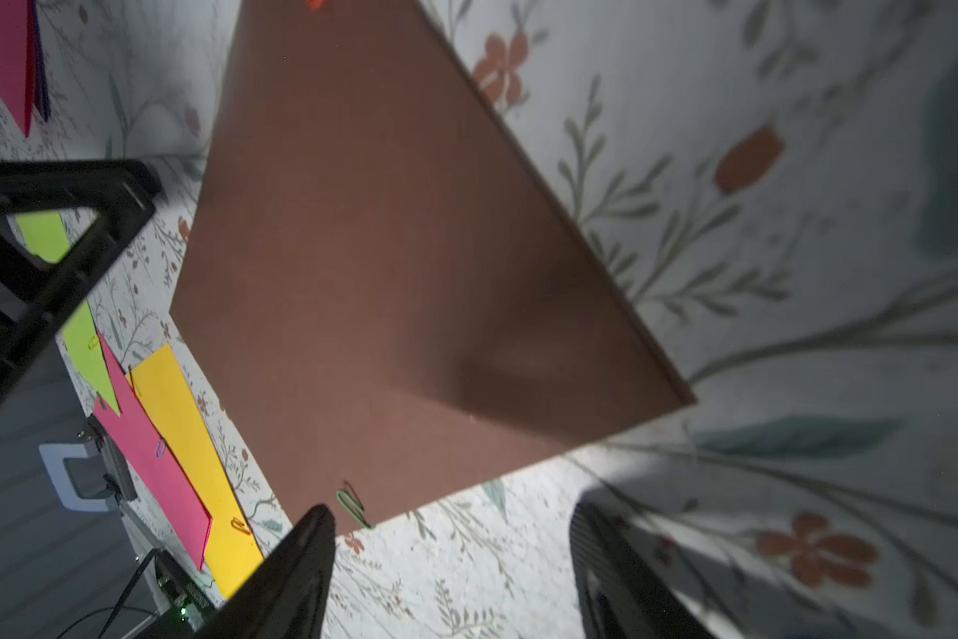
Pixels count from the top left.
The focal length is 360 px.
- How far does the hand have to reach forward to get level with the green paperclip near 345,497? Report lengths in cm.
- 4.9 cm
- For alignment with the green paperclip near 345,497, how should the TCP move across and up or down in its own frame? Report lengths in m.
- 0.051 m left, then 0.050 m down
